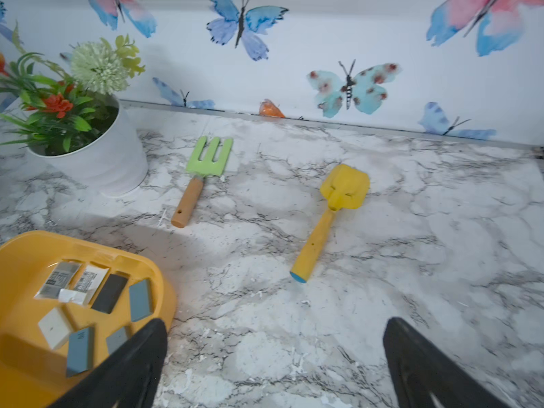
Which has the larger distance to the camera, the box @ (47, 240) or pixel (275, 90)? Pixel (275, 90) is farther.
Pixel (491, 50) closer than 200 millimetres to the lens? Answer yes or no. No.
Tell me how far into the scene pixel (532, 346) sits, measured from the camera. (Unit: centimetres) Looks like 26.4 centimetres.
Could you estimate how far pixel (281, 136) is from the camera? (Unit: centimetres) It's about 44.5 centimetres away.
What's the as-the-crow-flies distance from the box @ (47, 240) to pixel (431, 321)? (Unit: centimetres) Close to 50.9 centimetres.
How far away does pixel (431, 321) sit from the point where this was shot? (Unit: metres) Maybe 0.281 metres.
